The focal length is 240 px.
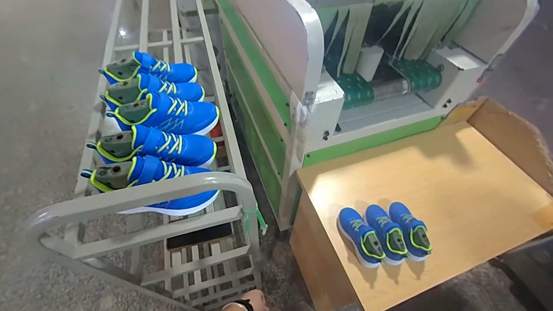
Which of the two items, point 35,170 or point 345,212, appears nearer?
point 345,212

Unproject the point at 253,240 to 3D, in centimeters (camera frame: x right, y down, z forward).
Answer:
(-5.1, 19.2, 54.8)

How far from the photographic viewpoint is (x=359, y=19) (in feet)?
2.17

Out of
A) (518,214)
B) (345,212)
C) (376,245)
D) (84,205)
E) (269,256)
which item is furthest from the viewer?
(269,256)

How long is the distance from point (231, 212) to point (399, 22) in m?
0.76

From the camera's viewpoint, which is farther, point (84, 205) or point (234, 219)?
point (234, 219)

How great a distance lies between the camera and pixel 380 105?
3.006 ft

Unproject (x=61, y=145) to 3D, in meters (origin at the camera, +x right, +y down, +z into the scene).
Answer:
(-1.464, -0.070, 1.643)

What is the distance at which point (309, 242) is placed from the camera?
1037mm

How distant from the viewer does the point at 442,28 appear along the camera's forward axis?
0.79 meters

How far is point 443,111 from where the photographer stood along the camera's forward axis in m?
0.89

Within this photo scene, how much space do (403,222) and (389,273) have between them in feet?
0.48

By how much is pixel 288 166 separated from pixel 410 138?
1.745ft

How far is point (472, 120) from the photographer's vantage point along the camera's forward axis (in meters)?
1.02

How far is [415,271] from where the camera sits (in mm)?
670

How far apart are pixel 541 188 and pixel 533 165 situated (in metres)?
0.09

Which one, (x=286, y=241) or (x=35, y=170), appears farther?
(x=35, y=170)

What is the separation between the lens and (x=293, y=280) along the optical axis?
1.31 metres

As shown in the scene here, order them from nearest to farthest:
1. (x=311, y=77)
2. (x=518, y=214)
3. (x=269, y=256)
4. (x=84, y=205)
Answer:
(x=84, y=205) → (x=311, y=77) → (x=518, y=214) → (x=269, y=256)

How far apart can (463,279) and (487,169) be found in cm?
84.2

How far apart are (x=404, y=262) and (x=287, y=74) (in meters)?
0.62

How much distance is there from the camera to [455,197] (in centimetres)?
83.7

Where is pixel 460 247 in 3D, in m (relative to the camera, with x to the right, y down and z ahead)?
(0.546, 0.272, 0.715)
